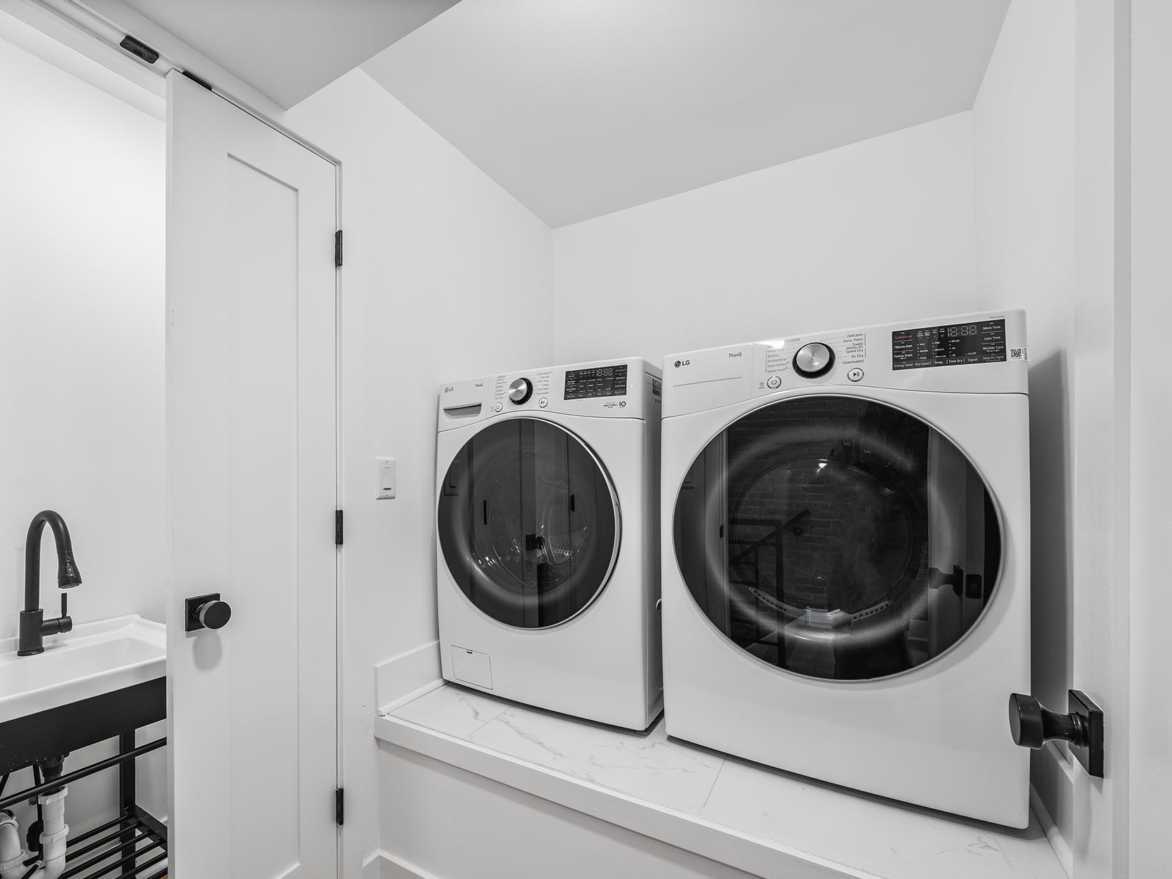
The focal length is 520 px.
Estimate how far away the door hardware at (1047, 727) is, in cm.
57.3
